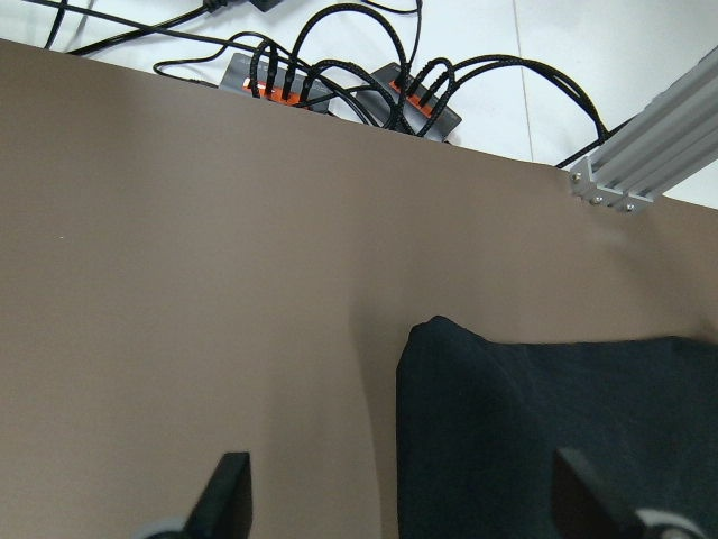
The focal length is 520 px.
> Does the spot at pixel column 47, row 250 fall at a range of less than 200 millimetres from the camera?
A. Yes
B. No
B
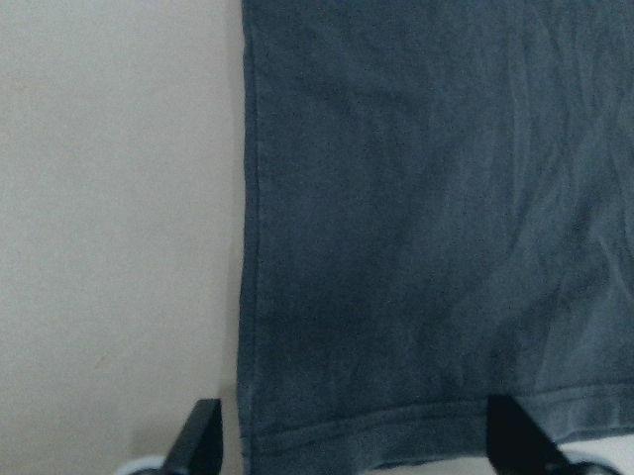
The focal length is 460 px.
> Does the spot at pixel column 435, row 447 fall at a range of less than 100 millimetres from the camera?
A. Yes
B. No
B
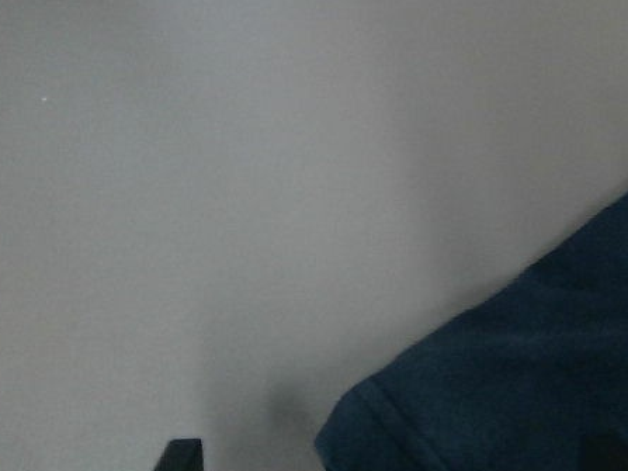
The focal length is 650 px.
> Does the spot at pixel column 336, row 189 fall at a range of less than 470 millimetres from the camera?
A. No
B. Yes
B
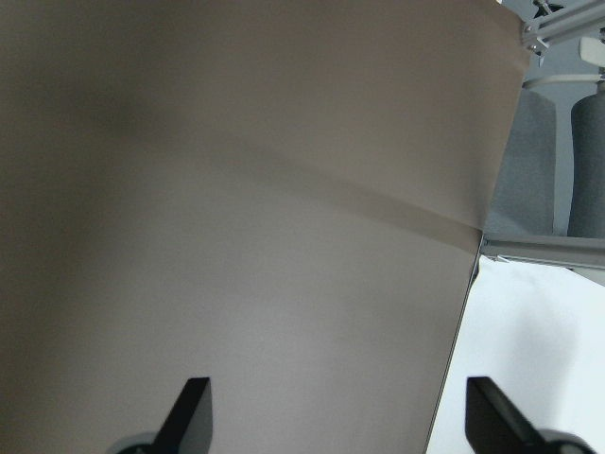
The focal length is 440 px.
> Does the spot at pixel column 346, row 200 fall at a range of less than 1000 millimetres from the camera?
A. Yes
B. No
A
